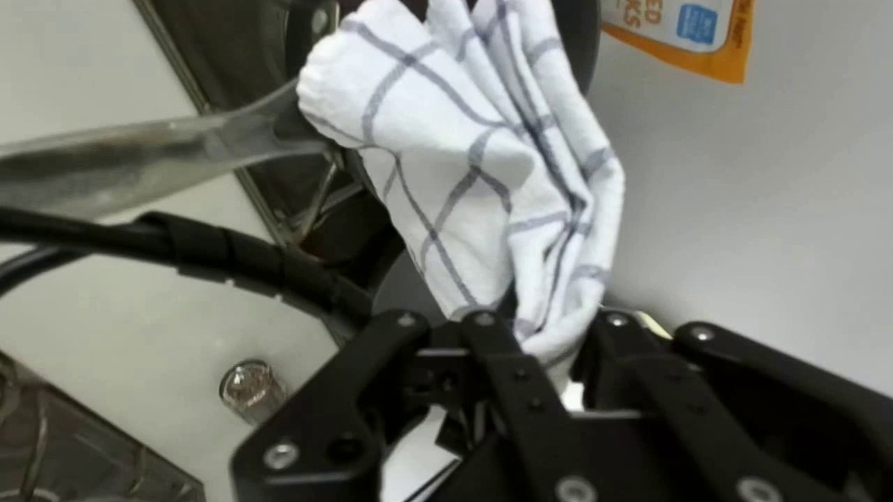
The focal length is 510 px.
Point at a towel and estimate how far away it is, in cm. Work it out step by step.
Pixel: (519, 194)
Edges: (397, 229), (583, 98)
Span in pixels = √((583 - 397)² + (229 - 98)²) = 228 px
True span ≈ 7.2 cm
Distance = focal length · true span / span in pixels = 510 · 7.2 / 228 = 16.1 cm
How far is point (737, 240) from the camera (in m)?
0.425
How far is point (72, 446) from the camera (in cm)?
35.8
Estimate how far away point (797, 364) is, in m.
0.112
